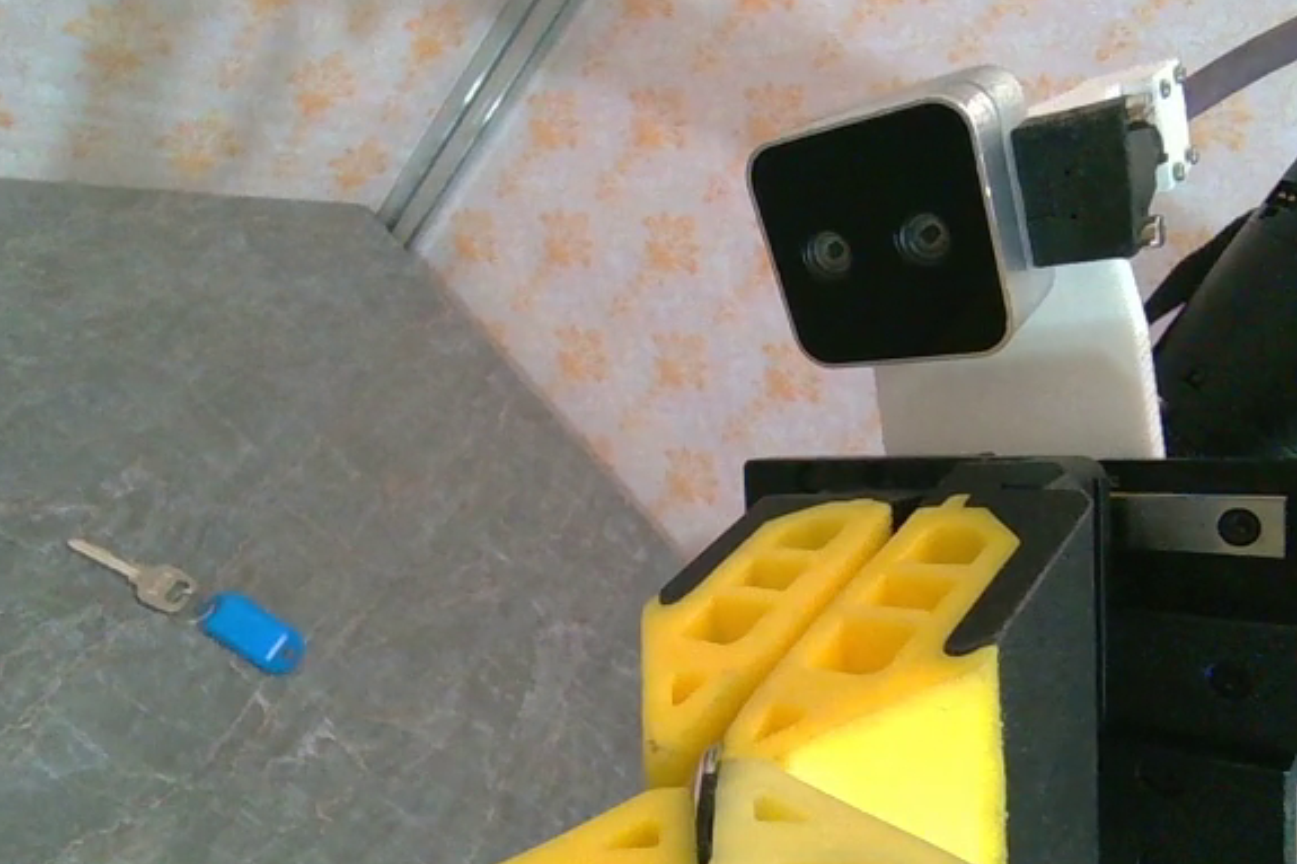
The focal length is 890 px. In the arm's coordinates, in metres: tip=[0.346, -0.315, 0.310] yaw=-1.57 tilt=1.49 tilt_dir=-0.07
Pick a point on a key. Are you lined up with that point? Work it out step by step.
Key: pixel (163, 589)
Where the gripper would land if lowered straight down: (708, 817)
Error right in the picture ≈ -0.082 m
Error up in the picture ≈ 0.246 m
Picture right, in the arm's axes = (cos(yaw), sin(yaw)) = (cos(-1.57), sin(-1.57)) = (0.001, -1.000)
Picture up, in the arm's axes = (-sin(yaw), cos(yaw)) = (1.000, 0.001)
Move = error right · picture right + error up · picture up = -0.082 · (0.001, -1.000) + 0.246 · (1.000, 0.001) = (0.246, 0.082) m
Goal = tip + move = (0.346, -0.315) + (0.246, 0.082) = (0.592, -0.233) m
Distance to move = √(0.246² + 0.082²) = 0.259 m
Lined up (within 0.02 m)? 0.259 ≥ 0.02, so no
